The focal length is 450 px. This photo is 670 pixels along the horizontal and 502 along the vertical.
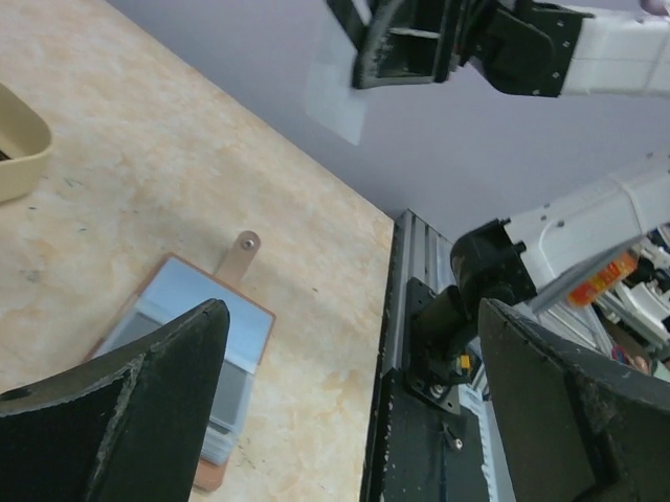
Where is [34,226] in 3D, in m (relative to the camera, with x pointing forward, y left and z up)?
(0.315, 0.206, 0.017)

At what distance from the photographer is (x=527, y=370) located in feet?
0.345

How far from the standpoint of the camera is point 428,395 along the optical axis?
17.20 inches

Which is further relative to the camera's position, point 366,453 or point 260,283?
point 260,283

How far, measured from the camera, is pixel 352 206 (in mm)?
660

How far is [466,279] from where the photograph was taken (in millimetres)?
445

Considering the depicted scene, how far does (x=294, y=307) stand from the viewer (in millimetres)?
425

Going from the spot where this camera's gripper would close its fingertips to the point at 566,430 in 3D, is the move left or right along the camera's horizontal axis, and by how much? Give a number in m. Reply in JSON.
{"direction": "right", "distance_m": 0.040}

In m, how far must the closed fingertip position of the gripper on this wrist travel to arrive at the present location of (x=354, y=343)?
0.303

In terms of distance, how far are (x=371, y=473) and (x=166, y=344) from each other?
0.297 meters

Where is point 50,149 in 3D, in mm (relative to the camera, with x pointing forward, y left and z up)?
(310, 192, 69)

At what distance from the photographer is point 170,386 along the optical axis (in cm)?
10.4

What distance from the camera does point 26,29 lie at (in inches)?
18.42

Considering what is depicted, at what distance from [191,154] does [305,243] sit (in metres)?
0.157

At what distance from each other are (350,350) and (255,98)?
476 mm

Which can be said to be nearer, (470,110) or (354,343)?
(354,343)

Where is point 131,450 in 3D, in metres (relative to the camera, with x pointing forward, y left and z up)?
(0.087, 0.039, -0.038)

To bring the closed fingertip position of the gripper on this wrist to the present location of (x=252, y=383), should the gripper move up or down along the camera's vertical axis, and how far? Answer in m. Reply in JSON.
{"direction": "down", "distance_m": 0.073}

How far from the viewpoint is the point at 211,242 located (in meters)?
0.417

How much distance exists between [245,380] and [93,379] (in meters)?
0.242

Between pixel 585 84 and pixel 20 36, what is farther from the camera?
pixel 20 36

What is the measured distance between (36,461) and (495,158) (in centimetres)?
74.2

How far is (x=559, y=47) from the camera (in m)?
0.309

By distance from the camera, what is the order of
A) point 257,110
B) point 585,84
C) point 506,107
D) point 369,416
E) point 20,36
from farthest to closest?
point 257,110 > point 506,107 > point 20,36 > point 369,416 > point 585,84

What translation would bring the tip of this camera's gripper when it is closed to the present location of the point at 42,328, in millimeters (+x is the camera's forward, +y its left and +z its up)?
(121, 177, -27)

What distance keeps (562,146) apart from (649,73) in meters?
0.381

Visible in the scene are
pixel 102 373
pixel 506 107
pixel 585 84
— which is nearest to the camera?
pixel 102 373
